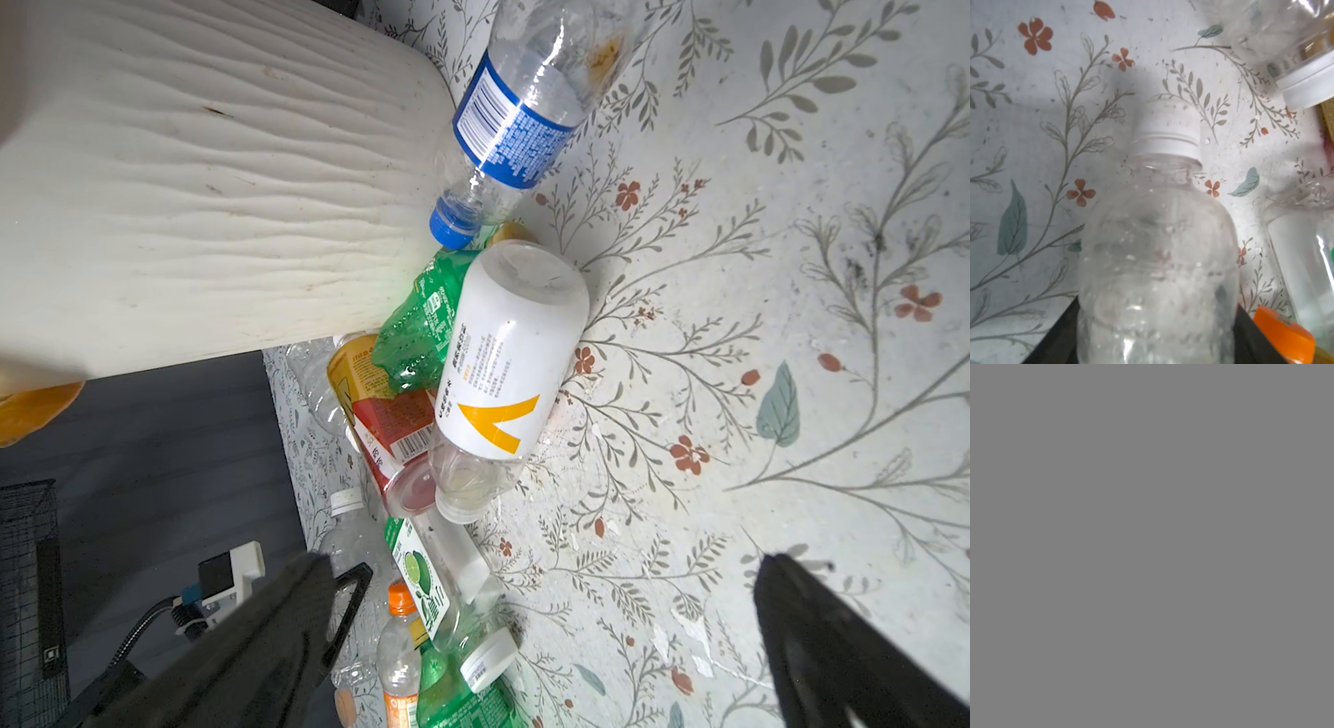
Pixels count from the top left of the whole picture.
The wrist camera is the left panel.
What is the depth value of the white-labelled bottle at pixel (508, 358)? Answer in inches. Round it. Return JSON.
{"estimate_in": 8}
Width of the white-labelled bottle at pixel (508, 358) greater than 1 inch? Return JSON.
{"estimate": true}
